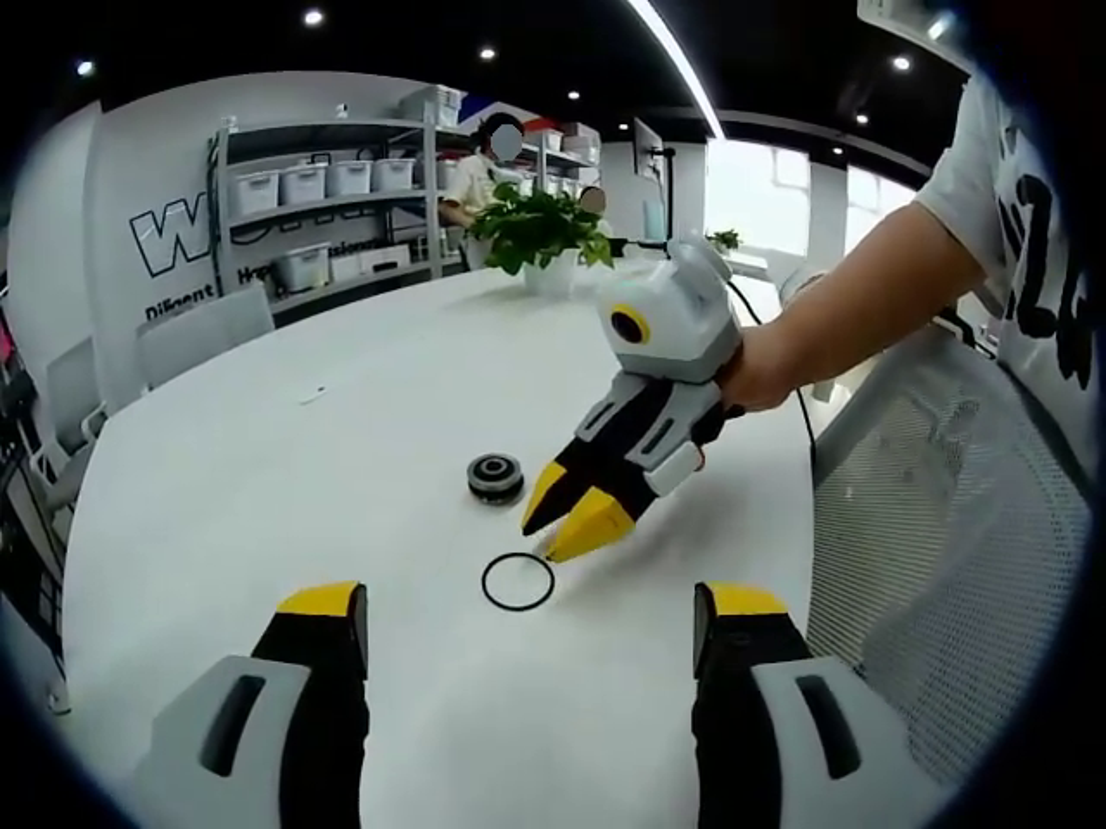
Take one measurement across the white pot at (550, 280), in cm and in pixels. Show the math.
Real size ≈ 13.3 cm
Opposite edges: (524, 273), (576, 273)
Apparent size = 576 - 524 = 52 px
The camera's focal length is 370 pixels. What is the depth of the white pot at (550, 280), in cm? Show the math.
Distance from the camera = focal length · real size / apparent size = 370 · 13.3 / 52 = 94.6 cm
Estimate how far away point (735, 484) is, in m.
0.280
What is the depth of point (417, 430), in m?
0.357
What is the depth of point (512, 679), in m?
0.153
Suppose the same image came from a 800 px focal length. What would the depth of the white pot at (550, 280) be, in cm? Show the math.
Distance from the camera = focal length · real size / apparent size = 800 · 13.3 / 52 = 204.6 cm
